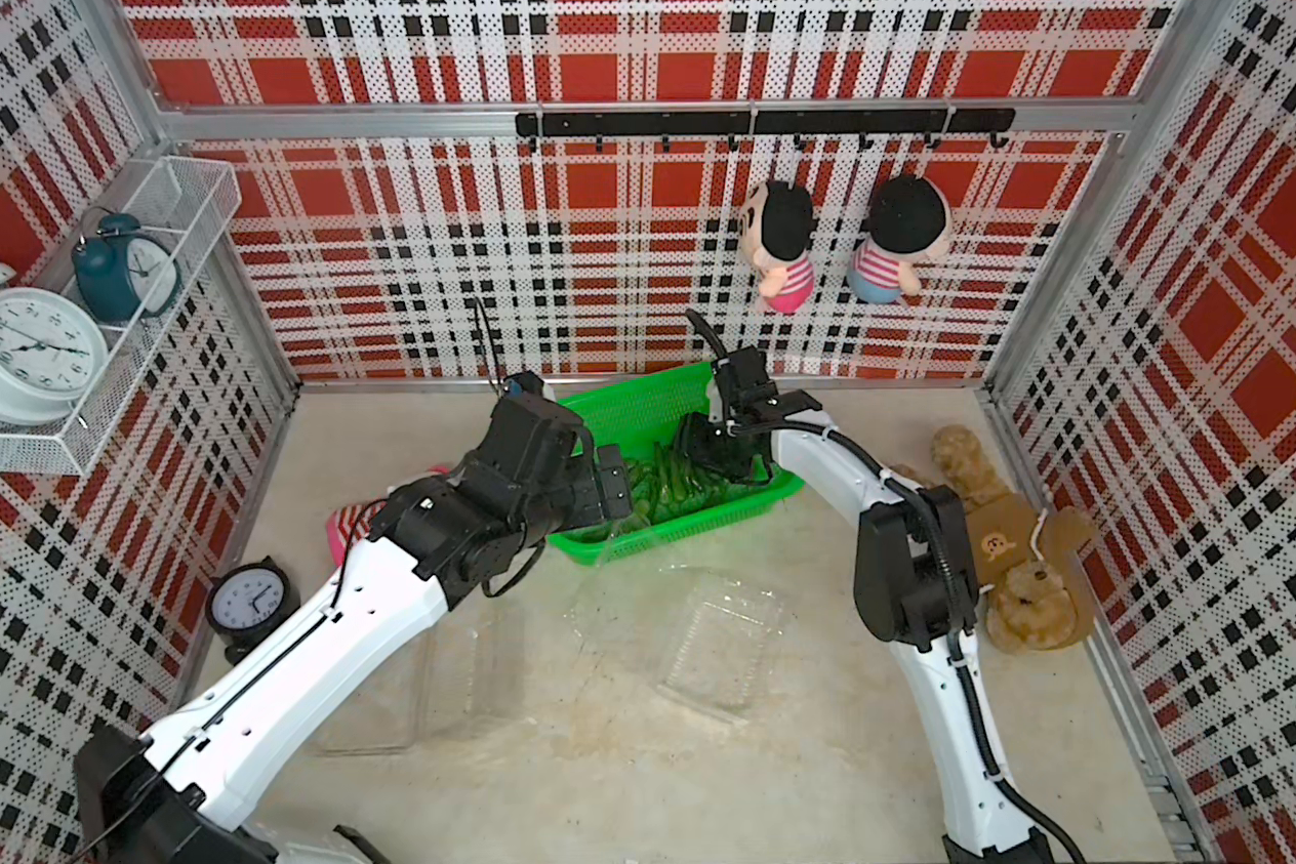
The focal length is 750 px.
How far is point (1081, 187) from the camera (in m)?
1.01
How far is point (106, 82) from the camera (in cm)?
85.2
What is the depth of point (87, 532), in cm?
81.1
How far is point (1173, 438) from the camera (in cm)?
89.9
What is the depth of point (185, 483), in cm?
99.7
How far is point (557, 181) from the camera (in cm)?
100.8
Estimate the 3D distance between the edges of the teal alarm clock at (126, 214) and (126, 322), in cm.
11.6
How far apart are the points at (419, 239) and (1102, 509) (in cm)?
102.4
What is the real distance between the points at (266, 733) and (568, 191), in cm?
80.0
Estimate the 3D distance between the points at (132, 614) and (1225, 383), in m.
1.26
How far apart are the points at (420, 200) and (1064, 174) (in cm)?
86.2
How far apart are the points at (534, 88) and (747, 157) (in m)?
0.29
